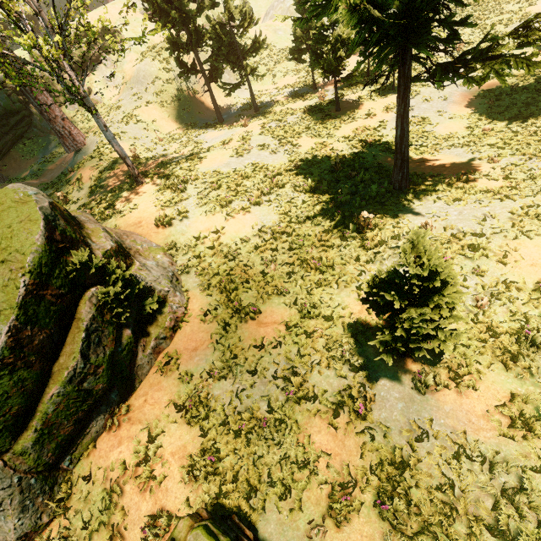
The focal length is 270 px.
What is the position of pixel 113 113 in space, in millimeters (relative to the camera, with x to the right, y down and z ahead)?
(-14166, -14166, 24438)

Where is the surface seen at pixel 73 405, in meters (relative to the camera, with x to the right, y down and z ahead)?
(-4.55, 3.11, 6.23)

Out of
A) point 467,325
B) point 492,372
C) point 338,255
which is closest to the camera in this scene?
point 492,372

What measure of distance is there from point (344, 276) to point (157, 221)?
7856 mm

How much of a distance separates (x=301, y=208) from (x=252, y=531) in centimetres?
1017

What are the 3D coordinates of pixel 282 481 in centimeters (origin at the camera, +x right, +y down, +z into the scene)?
(26, 440, 564)

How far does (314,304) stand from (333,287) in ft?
2.82

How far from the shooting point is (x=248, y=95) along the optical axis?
2772cm

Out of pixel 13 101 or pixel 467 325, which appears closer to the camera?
pixel 467 325

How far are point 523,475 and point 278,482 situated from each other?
14.3ft

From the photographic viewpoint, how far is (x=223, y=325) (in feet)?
28.5

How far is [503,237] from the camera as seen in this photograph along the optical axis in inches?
314

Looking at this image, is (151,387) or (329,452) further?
(151,387)

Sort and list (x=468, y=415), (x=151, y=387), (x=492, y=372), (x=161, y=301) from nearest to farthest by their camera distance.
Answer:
(x=468, y=415)
(x=492, y=372)
(x=151, y=387)
(x=161, y=301)

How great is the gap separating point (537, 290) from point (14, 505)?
42.9ft

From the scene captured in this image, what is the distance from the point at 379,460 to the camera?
213 inches

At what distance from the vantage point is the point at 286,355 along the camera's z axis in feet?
24.5

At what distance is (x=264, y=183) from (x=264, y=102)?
16154 millimetres

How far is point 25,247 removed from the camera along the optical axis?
18.7ft

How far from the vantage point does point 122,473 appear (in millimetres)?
6293

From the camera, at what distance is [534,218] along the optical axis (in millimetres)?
8102

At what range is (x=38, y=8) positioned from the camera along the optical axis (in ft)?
31.7

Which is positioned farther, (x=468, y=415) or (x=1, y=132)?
(x=1, y=132)
